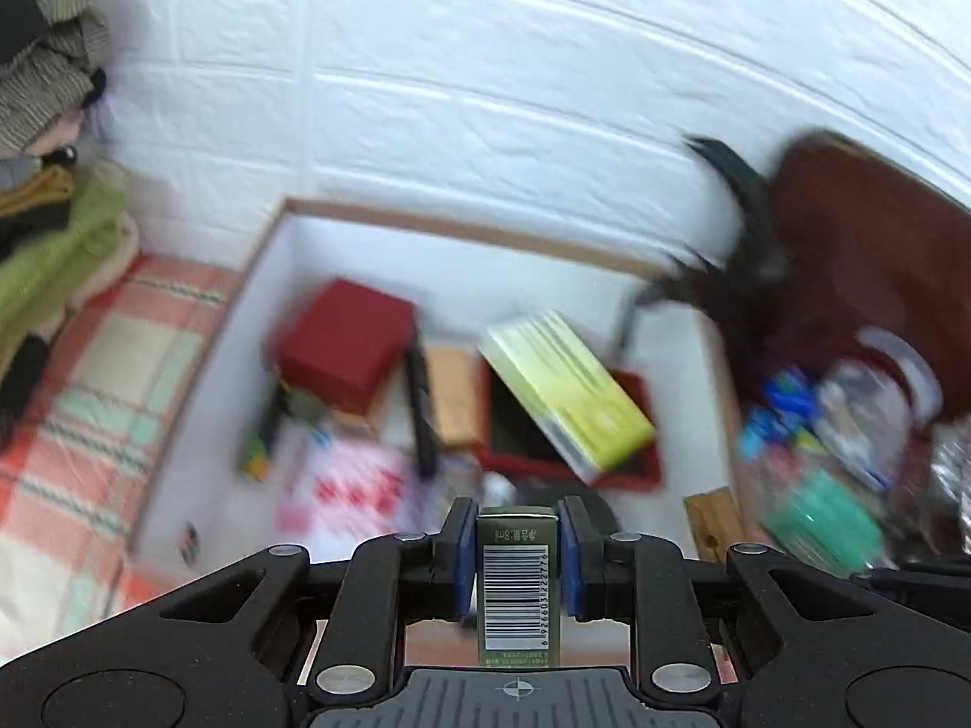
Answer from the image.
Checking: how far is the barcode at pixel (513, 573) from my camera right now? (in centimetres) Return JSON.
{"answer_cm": 12.0}

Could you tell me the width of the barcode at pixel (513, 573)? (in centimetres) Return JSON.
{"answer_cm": 1.4}

